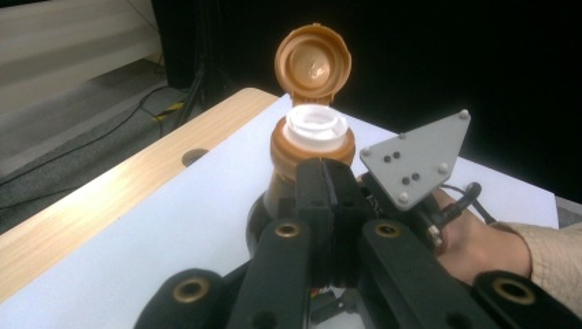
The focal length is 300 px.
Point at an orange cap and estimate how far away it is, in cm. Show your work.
Position in the image: (312, 58)
Edges: (275, 64), (350, 64)
Span in the image = 350 − 275 = 75 px
Physical span ≈ 4.1 cm
Depth = focal length × physical span ÷ span in the image = 300 × 4.1 ÷ 75 = 16.4 cm
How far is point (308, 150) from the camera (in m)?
0.13
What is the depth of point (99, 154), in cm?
136.1
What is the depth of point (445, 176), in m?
0.18
